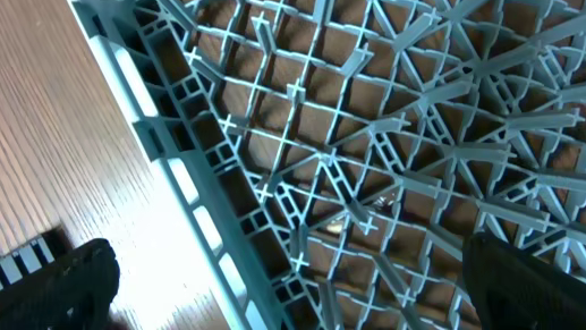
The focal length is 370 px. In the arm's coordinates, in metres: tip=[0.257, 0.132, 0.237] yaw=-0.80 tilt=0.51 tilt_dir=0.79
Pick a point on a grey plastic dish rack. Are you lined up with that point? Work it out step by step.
Grey plastic dish rack: pixel (145, 102)
Going straight down, the gripper lands at: (283, 180)
Offset right in the picture ≈ -0.101 m
Offset up in the picture ≈ 0.060 m
Picture right, in the arm's axes = (cos(yaw), sin(yaw)) = (cos(-0.80), sin(-0.80)) = (0.697, -0.717)
Picture up, in the arm's axes = (-sin(yaw), cos(yaw)) = (0.717, 0.697)
Move = offset right · picture right + offset up · picture up = -0.101 · (0.697, -0.717) + 0.060 · (0.717, 0.697) = (-0.027, 0.114) m
Target = tip + move = (0.257, 0.132) + (-0.027, 0.114) = (0.230, 0.246) m
Length of the move = √((-0.027)² + 0.114²) = 0.117 m
Lined up (within 0.02 m)? 0.117 ≥ 0.02, so no
